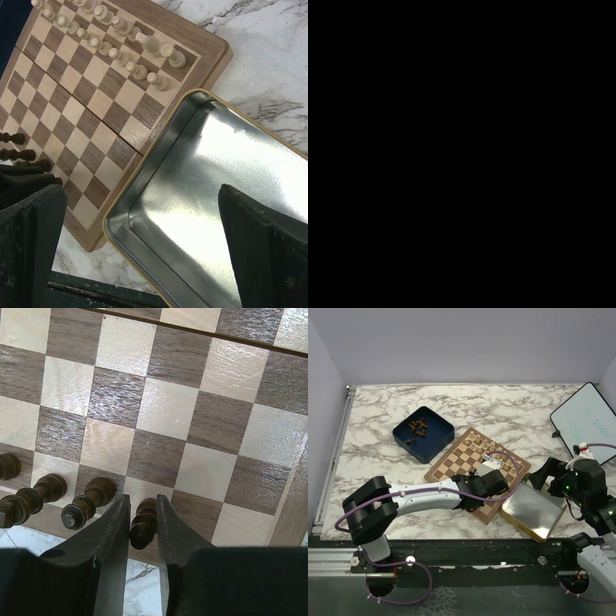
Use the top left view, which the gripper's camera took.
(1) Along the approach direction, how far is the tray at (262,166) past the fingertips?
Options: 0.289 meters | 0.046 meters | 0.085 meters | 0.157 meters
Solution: 0.085 meters
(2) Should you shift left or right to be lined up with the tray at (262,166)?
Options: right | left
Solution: right
